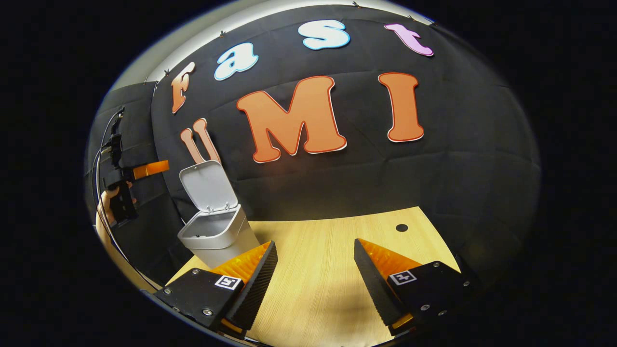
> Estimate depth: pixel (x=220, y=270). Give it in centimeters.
8.0
